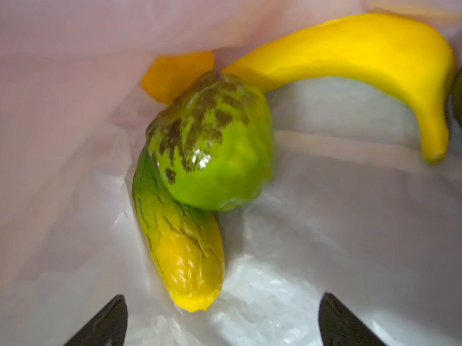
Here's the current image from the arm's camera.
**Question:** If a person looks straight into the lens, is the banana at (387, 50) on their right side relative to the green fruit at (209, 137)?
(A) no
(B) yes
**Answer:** A

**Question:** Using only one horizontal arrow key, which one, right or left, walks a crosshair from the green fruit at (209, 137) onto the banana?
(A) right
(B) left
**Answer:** A

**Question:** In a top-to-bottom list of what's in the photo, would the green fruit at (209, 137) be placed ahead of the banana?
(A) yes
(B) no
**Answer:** B

